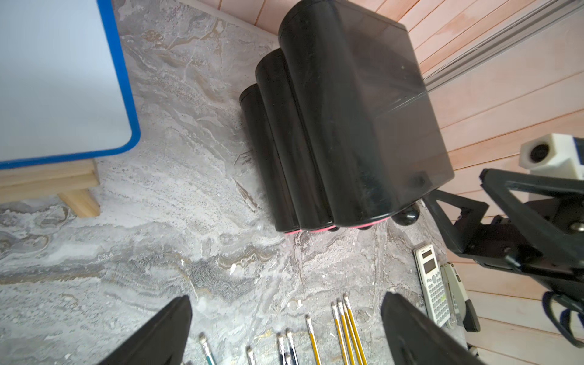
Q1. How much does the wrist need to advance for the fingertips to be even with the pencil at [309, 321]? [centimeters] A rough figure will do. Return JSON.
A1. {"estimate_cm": 13}

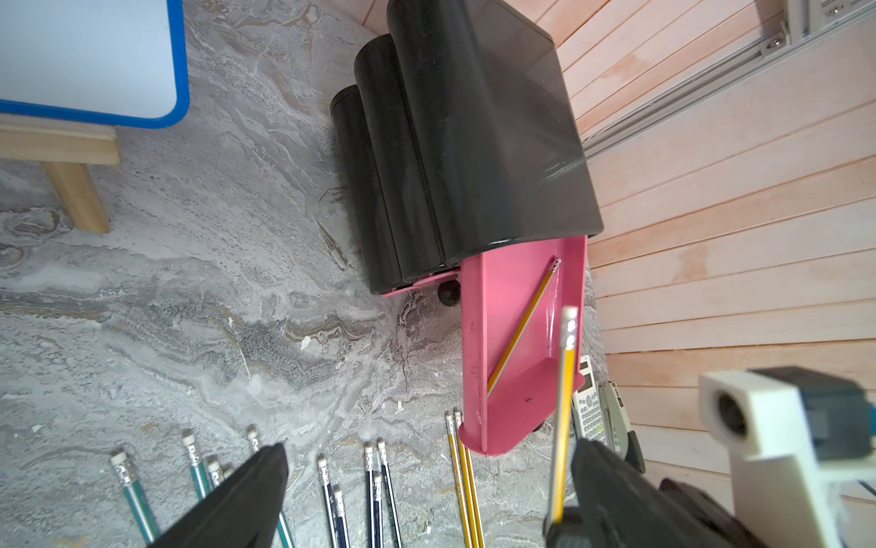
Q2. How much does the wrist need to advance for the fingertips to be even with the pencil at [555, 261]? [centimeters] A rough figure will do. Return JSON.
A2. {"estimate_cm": 24}

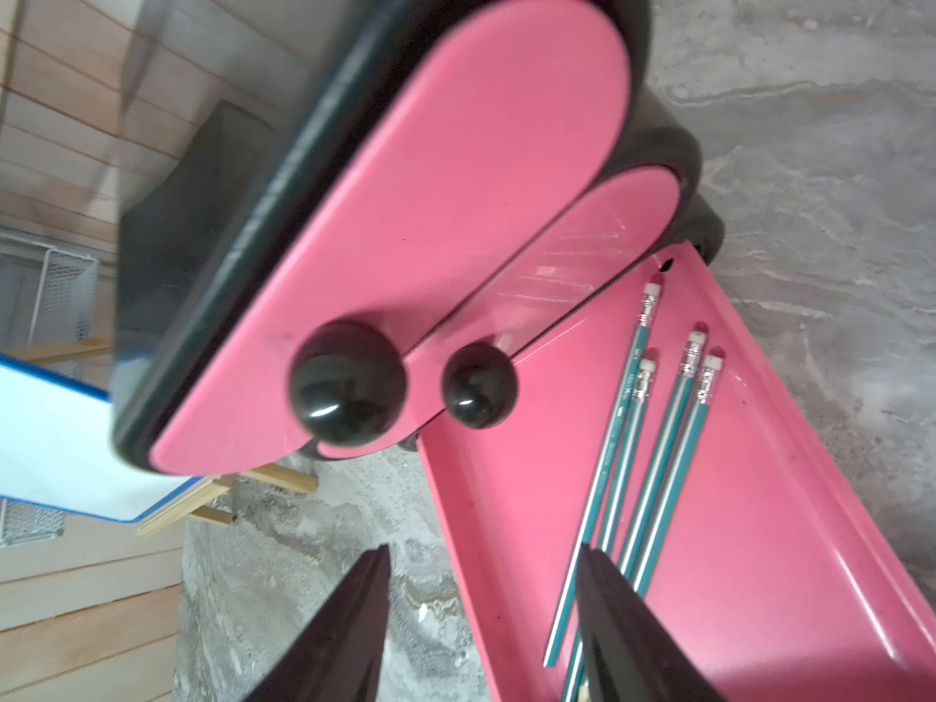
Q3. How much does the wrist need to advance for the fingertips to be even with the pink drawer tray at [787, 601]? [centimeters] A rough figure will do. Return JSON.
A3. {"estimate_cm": 4}

